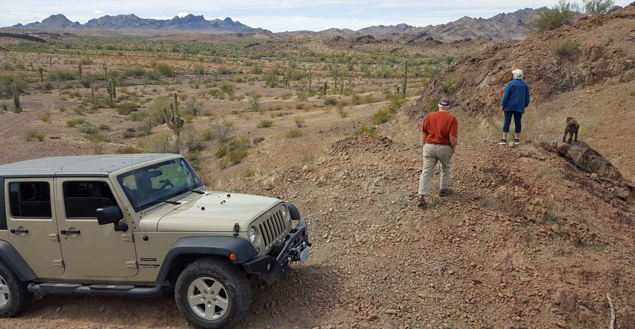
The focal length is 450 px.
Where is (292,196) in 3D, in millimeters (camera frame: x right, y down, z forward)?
(-492, 622, 8727)

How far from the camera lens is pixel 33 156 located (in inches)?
642

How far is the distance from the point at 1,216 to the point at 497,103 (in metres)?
12.0

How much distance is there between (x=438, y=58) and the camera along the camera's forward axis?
6650cm

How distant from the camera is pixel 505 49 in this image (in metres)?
15.3

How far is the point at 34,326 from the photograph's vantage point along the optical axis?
15.7 ft

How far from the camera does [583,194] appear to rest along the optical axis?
6.93m

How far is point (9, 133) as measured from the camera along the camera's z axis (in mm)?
20578

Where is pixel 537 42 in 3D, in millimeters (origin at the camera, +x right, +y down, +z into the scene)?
(7177, -3998, 14523)

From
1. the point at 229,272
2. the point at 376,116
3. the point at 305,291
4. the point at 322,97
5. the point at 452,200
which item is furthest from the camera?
the point at 322,97

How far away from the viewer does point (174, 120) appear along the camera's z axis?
58.6 feet

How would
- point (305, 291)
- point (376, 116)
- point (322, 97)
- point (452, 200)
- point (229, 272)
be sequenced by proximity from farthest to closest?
1. point (322, 97)
2. point (376, 116)
3. point (452, 200)
4. point (305, 291)
5. point (229, 272)

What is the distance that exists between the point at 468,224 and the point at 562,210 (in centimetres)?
144

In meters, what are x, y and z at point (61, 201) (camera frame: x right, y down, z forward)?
(-2.68, 0.38, 4.65)

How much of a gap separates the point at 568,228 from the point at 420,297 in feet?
8.38

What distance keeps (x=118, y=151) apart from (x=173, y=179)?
40.0 ft

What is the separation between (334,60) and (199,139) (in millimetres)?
54845

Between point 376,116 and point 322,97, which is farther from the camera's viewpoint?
point 322,97

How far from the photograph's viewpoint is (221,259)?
4.33m

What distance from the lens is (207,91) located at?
3822cm

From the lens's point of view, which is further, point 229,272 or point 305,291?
point 305,291

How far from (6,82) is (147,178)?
1556 inches
